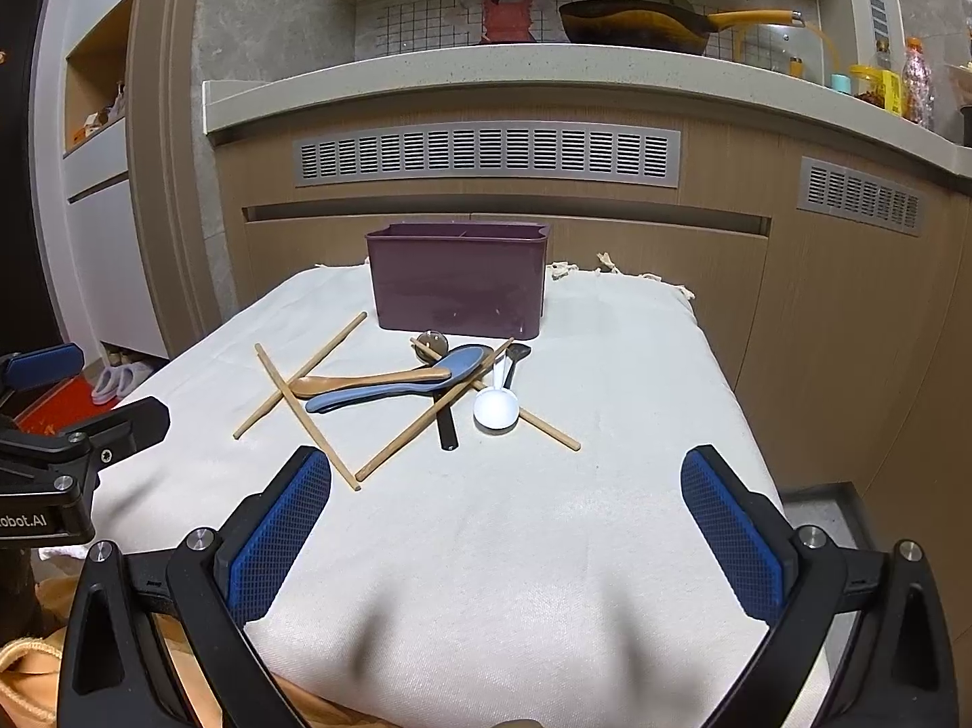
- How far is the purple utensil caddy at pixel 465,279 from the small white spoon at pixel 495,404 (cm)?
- about 14.8 cm
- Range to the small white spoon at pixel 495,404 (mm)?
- about 308 mm
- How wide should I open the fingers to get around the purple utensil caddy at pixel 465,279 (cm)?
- about 18.0 cm
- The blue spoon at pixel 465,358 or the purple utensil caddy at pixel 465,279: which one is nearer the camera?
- the blue spoon
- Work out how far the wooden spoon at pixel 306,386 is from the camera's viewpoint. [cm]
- about 33.3 cm
